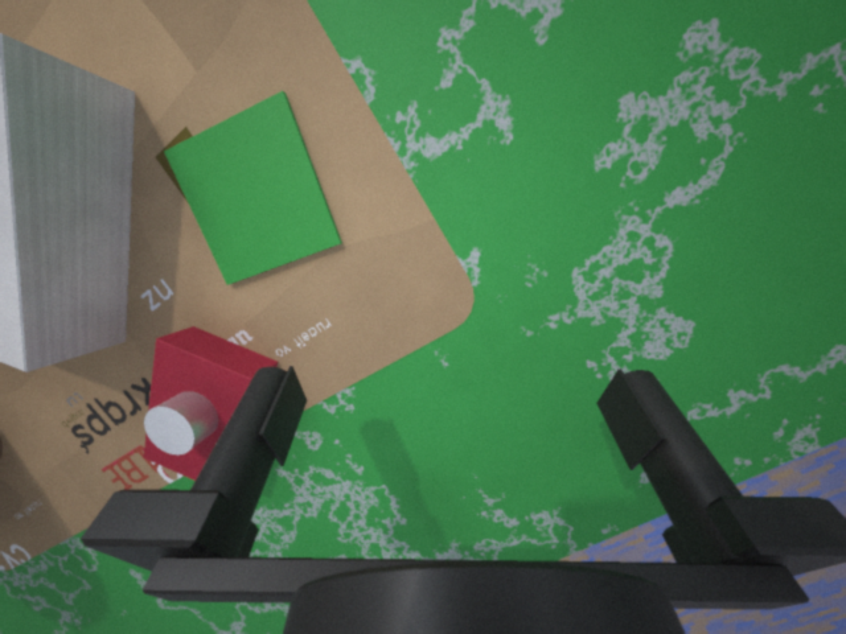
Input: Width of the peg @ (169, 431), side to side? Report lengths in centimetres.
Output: ~2.3 centimeters.
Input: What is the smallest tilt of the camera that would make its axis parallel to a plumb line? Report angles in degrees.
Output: ~17 deg.
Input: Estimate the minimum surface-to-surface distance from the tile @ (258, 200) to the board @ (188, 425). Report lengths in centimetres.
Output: ~2.9 centimeters.
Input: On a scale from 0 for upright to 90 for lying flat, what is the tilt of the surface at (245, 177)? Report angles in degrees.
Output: ~90 deg.
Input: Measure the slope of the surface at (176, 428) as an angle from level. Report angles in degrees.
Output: ~0 deg.
